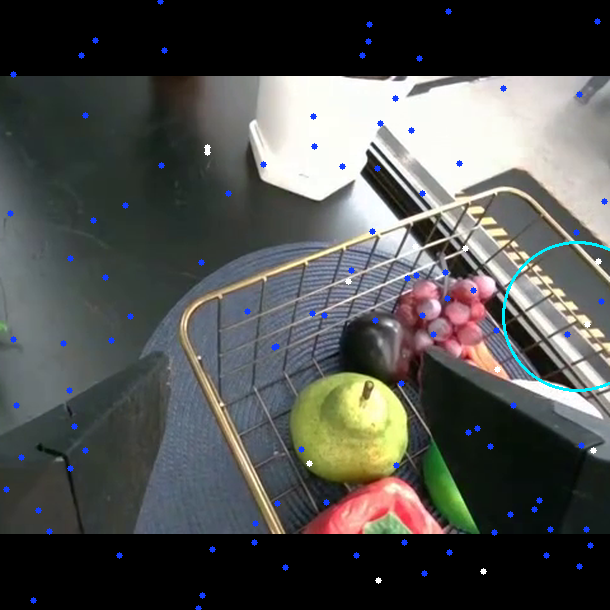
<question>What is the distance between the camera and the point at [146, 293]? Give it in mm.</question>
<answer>The range from the camera to the point at [146, 293] is 337 millimetres.</answer>
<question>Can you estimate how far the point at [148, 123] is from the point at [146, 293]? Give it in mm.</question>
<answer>The direct distance between the point at [146, 293] and the point at [148, 123] works out to 213 millimetres.</answer>
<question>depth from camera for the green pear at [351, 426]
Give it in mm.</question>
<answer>In this image, the depth of the green pear at [351, 426] is roughly 246 millimetres.</answer>
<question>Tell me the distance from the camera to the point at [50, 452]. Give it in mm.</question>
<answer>The point at [50, 452] has a depth from the camera of 56 millimetres.</answer>
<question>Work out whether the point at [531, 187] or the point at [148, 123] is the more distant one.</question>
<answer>Between the point at [531, 187] and the point at [148, 123], the one lying at greater depth is the point at [531, 187].</answer>
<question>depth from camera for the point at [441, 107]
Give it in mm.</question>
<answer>Seen from the camera, the point at [441, 107] lies at a depth of 2093 millimetres.</answer>
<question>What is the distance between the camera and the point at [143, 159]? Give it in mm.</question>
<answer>In camera coordinates, the point at [143, 159] has a depth of 407 millimetres.</answer>
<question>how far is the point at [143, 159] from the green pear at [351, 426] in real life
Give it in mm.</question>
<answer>The 3D distance between the green pear at [351, 426] and the point at [143, 159] comes to 334 millimetres.</answer>
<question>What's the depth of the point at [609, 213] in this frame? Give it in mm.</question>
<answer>The image puts the point at [609, 213] at a depth of 1981 millimetres.</answer>
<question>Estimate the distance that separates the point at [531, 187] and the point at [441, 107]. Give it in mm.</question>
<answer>As the crow flies, the point at [531, 187] to the point at [441, 107] is 586 millimetres.</answer>
